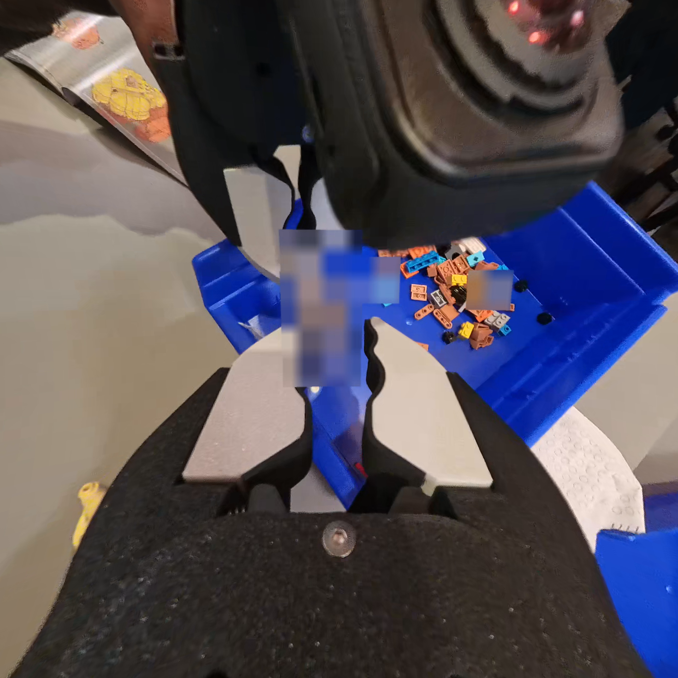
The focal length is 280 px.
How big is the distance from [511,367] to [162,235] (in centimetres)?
36.3

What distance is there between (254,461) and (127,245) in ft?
1.02

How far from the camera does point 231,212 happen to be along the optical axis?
4.87 inches

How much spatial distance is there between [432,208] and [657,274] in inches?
11.53

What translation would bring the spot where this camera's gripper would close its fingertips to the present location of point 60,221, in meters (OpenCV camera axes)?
(-0.273, -0.107, 0.134)

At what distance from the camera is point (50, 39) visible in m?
0.30

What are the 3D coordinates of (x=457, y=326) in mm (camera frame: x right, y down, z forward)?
(122, -13, 291)

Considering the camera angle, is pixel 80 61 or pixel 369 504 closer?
pixel 369 504

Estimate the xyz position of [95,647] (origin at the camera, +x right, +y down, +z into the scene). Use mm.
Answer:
(-33, 41, 38)

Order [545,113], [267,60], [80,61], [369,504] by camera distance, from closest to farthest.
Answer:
1. [545,113]
2. [267,60]
3. [369,504]
4. [80,61]

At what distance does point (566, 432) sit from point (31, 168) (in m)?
0.57

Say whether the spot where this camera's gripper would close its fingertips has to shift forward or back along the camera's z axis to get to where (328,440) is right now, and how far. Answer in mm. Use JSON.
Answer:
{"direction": "forward", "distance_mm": 77}

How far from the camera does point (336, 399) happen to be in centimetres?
26.1

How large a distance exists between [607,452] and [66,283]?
19.84 inches

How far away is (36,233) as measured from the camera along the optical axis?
0.898ft

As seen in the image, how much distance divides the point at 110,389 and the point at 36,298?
112 millimetres

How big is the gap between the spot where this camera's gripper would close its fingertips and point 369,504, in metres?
0.14

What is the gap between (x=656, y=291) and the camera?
0.22 m

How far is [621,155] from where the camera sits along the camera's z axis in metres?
1.53

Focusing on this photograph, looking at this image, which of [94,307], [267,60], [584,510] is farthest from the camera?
[94,307]

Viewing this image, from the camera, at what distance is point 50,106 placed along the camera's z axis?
309mm

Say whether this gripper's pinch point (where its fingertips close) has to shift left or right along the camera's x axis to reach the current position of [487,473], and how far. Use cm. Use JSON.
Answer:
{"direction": "right", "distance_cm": 3.4}

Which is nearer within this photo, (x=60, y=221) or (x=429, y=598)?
(x=429, y=598)

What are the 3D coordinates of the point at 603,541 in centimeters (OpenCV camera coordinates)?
(29.6, 22.7, 31.9)

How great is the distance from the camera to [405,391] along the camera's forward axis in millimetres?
87

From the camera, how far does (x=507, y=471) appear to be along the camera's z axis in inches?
2.59

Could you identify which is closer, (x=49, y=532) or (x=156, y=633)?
(x=156, y=633)
